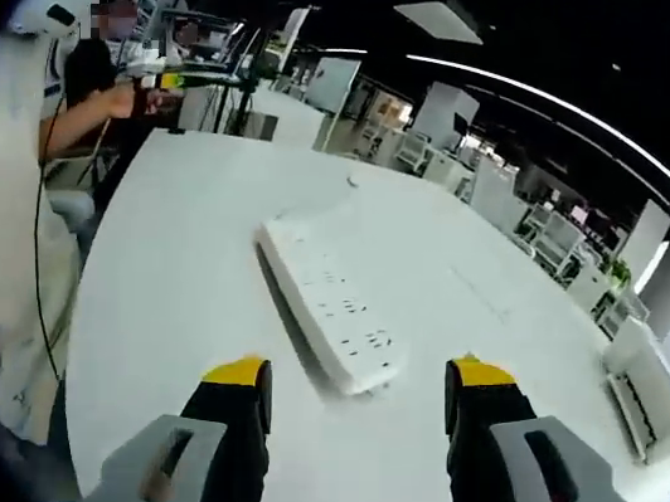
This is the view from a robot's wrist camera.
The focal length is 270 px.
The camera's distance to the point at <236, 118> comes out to 1.134 metres.
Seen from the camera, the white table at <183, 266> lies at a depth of 0.247 metres.
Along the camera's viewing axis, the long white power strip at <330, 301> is 0.239 metres out.
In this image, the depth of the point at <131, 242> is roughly 0.235 metres.
